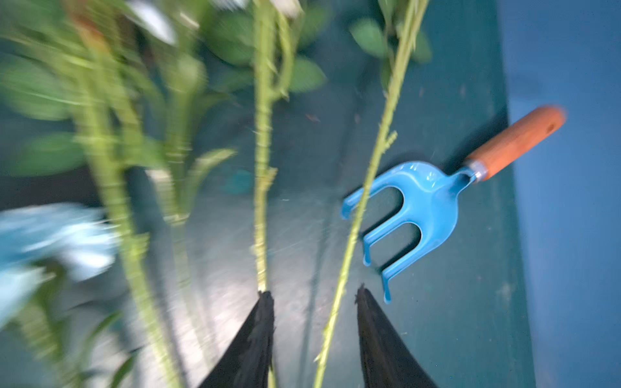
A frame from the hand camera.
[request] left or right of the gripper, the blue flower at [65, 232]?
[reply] left
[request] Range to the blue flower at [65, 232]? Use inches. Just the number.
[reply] 5
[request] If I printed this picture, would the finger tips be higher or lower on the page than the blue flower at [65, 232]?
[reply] lower
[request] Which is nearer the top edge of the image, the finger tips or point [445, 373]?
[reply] the finger tips
